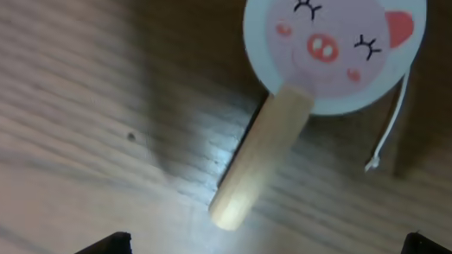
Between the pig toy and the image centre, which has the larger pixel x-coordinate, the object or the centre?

the object

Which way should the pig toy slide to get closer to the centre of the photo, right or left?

left

